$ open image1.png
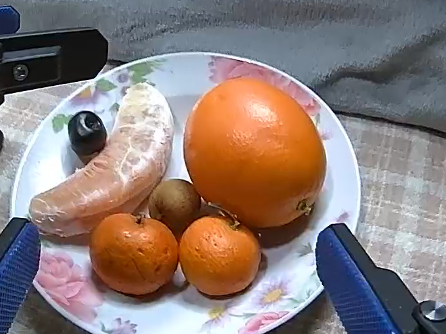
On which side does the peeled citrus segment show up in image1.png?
left
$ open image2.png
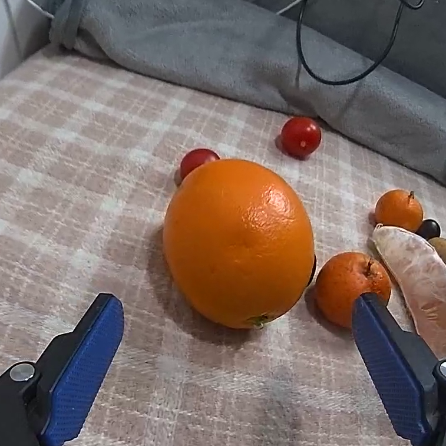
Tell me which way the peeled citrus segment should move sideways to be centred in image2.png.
left
